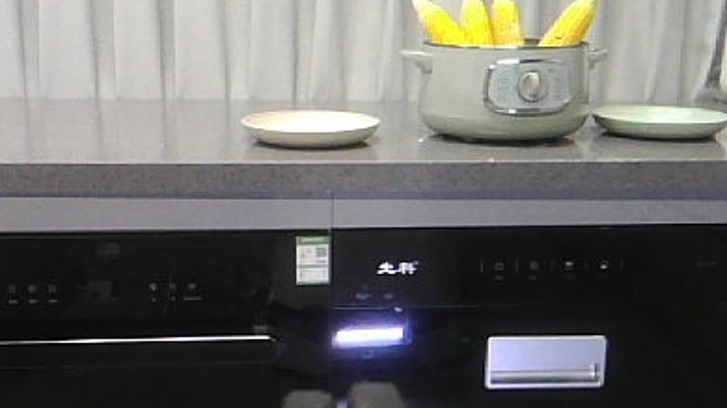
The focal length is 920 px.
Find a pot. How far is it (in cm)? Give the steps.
Pixel: (526, 90)
Endpoints: (424, 90), (586, 90)
Size in the image = 586 - 424 = 162 px
Actual size ≈ 22.2 cm
Depth = focal length * actual size / size in the image = 920 * 22.2 / 162 = 126.1 cm
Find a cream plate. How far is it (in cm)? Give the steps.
Pixel: (306, 127)
Endpoints: (246, 128), (375, 128)
Size in the image = 375 - 246 = 129 px
Actual size ≈ 17.4 cm
Depth = focal length * actual size / size in the image = 920 * 17.4 / 129 = 124.1 cm
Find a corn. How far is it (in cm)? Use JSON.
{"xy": [571, 25], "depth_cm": 131.5}
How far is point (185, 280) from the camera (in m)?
1.178
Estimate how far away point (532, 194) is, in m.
1.189
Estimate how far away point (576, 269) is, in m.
1.221
